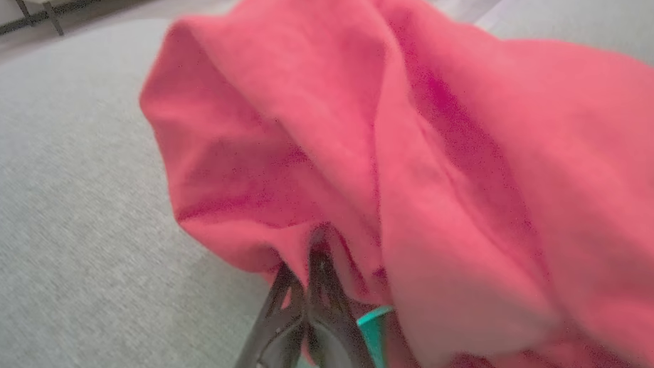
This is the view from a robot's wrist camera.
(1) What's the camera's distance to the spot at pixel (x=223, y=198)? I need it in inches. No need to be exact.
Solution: That's 4 inches.
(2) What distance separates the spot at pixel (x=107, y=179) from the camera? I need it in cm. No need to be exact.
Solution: Its depth is about 18 centimetres.
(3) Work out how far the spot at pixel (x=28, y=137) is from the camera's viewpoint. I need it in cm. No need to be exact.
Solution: About 22 centimetres.
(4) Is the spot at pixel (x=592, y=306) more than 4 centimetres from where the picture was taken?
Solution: yes
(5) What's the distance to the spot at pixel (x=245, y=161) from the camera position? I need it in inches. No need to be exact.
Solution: Its depth is about 4 inches.
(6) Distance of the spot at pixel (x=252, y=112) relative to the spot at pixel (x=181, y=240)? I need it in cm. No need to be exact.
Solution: Straight line: 8 centimetres.
